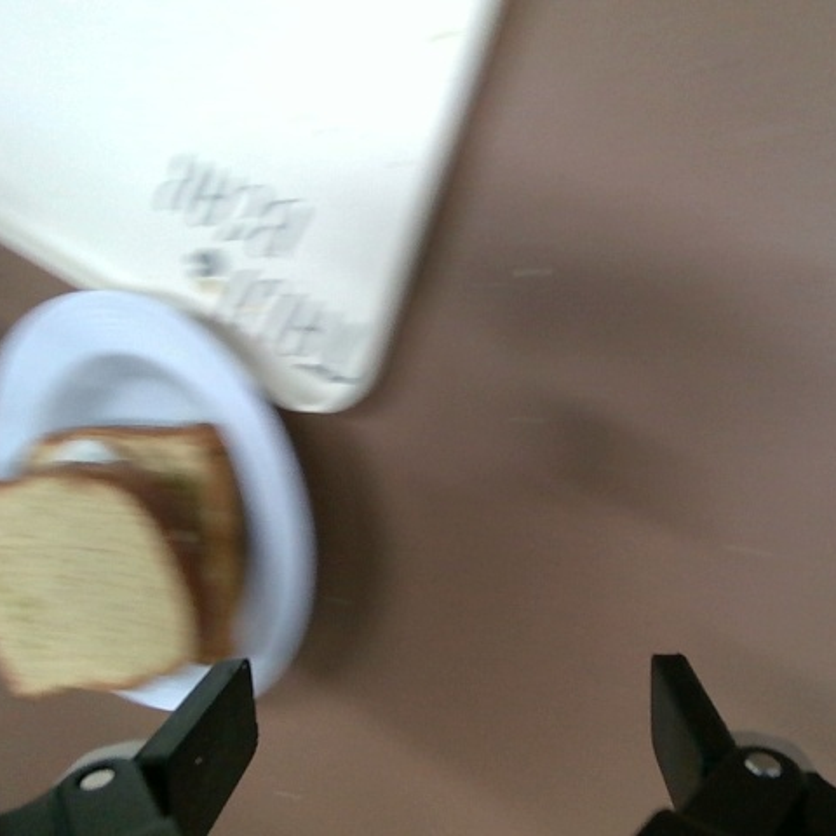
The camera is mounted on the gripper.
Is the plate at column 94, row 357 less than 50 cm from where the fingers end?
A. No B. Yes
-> B
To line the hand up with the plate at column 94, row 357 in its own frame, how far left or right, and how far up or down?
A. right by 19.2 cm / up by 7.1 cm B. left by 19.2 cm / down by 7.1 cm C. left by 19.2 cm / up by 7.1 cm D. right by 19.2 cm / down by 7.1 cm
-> C
